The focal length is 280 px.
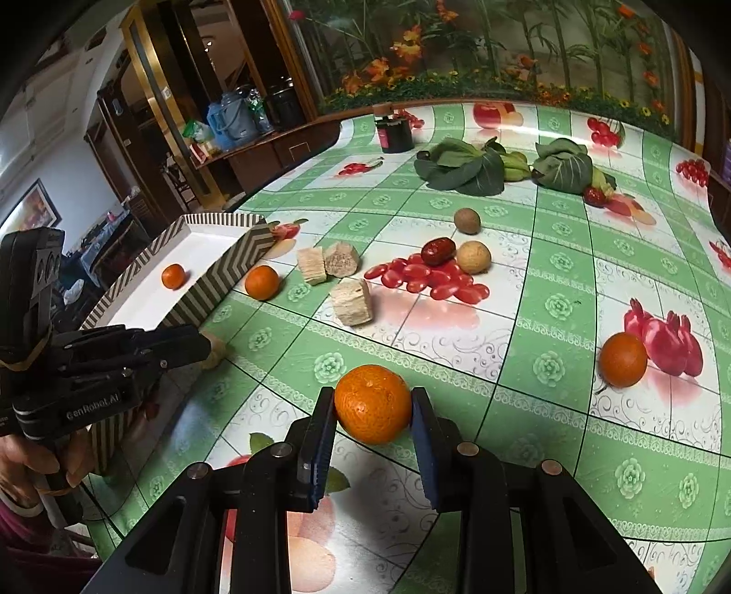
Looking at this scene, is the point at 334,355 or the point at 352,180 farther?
the point at 352,180

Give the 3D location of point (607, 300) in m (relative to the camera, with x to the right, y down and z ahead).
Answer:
(0.171, -0.017, 0.147)

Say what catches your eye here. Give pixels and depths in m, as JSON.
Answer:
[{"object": "tangerine", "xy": [373, 405], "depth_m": 0.101}, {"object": "red jujube", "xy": [439, 250], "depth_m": 0.197}, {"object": "dark jar", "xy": [394, 133], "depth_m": 0.378}]

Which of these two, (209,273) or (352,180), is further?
(352,180)

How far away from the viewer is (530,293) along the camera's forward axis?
16.8 cm

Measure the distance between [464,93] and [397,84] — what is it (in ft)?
0.97

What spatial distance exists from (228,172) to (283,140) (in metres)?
0.81

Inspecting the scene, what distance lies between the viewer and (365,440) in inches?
4.08

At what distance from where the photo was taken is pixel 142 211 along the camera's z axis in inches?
103.49

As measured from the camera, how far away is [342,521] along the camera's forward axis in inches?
4.39

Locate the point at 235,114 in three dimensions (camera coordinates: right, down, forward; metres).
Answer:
(-0.716, -1.143, 1.082)

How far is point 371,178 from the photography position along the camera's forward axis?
348 mm

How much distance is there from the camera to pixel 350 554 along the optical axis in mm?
100

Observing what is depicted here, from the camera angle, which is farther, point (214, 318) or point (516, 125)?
point (516, 125)

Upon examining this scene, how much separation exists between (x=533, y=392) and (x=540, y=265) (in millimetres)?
104

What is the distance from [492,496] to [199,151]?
219.8cm

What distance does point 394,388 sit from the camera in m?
0.11

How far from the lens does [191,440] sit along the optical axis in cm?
15.8
